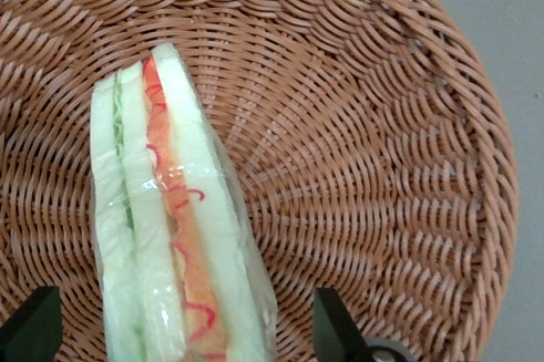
Question: Trimming one side off the image so that the basket at (363, 107) stays in, which side goes, the right or left?
A: left B: right
Answer: A

Question: If this picture were projected onto a translucent screen, which side would the basket at (363, 107) be on for someone watching from behind it: right or left?
A: right B: left
Answer: B

